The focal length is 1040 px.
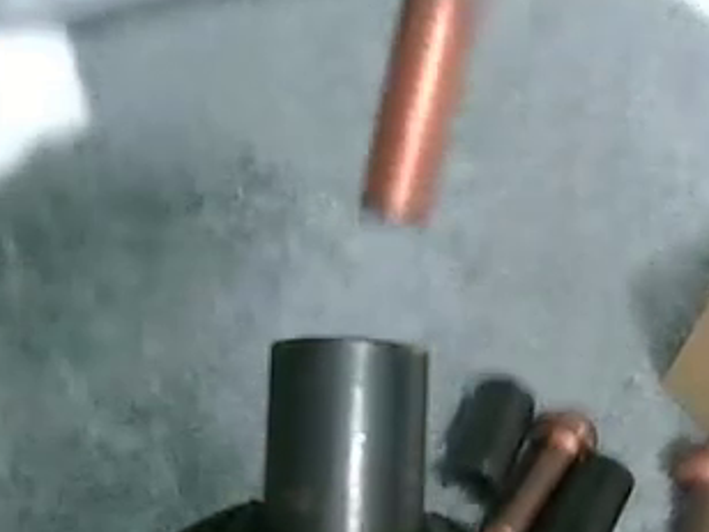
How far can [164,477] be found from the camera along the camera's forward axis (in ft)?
0.846

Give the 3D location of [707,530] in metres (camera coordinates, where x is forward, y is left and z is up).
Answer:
(0.262, -0.092, -0.069)

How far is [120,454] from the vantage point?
260 mm

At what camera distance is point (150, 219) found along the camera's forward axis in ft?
1.059

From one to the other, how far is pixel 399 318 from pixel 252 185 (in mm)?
70

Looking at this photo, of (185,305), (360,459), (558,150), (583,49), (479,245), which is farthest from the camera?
(583,49)

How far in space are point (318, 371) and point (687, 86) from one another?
14.22 inches

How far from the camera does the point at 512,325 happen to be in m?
0.317

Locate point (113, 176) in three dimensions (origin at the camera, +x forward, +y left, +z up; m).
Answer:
(0.334, 0.076, 0.028)

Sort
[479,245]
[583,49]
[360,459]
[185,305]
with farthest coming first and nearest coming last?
1. [583,49]
2. [479,245]
3. [185,305]
4. [360,459]

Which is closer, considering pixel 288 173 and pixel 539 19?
pixel 288 173

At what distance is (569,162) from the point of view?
38.3cm

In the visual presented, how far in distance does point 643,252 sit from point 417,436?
249 mm

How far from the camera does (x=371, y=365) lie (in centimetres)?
11.9

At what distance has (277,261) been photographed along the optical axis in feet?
1.045

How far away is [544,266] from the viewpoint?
13.36 inches

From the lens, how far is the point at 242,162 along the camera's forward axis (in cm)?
34.9

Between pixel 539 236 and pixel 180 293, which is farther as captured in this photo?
pixel 539 236

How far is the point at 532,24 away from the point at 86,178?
212mm

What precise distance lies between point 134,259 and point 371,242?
0.242 ft

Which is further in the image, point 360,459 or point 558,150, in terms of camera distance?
point 558,150

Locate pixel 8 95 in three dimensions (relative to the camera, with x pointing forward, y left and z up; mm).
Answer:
(74, 24, 12)

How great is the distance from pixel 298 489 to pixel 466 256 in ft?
0.734
